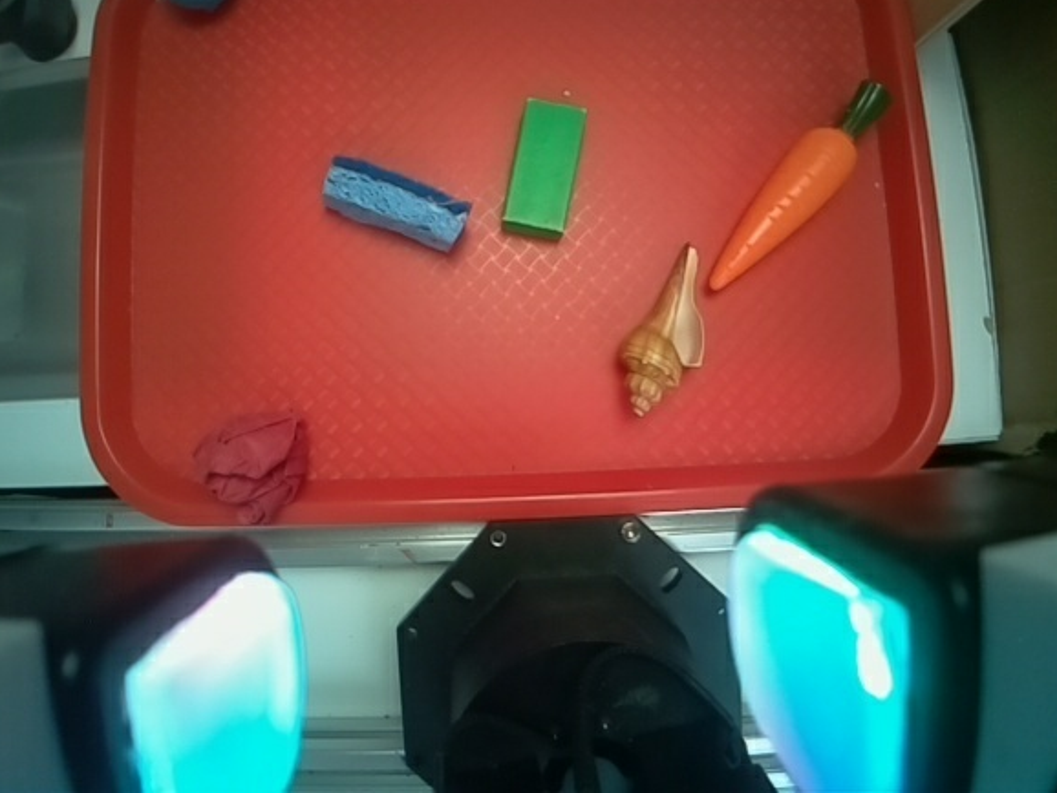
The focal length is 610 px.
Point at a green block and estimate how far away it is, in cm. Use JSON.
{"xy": [545, 167], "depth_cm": 28.6}
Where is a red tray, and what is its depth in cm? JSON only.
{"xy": [330, 335], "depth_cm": 29.4}
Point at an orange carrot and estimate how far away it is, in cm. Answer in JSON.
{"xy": [800, 203], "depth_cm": 28.5}
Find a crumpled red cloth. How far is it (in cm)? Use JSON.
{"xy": [253, 461], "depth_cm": 26.5}
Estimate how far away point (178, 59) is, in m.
0.300
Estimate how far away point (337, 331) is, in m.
0.294
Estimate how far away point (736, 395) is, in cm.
29.5
